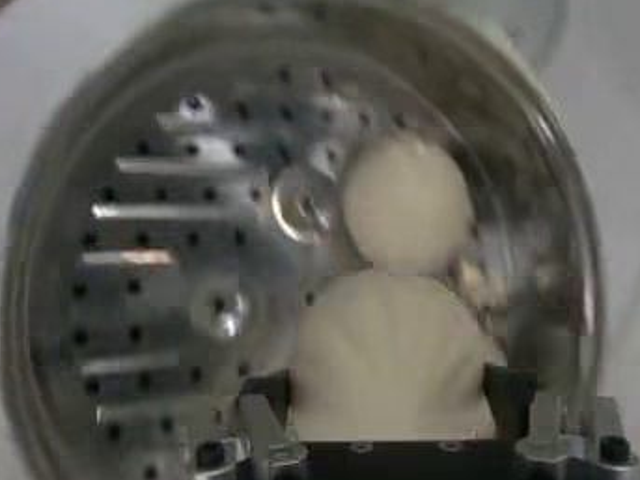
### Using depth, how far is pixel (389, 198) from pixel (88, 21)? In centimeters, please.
About 29.0 cm

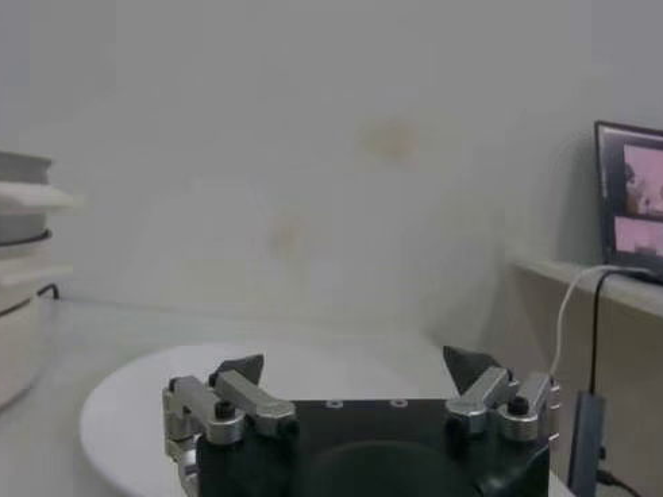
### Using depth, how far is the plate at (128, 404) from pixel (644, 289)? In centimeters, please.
About 56.5 cm

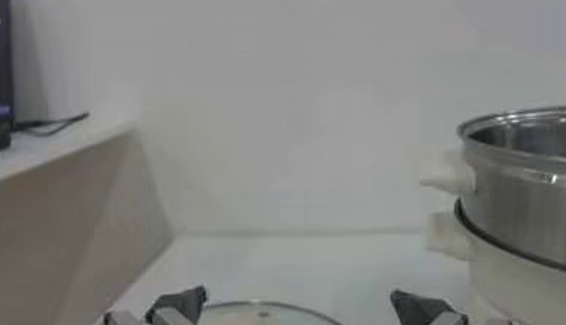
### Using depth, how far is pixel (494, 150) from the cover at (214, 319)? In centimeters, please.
About 36.3 cm

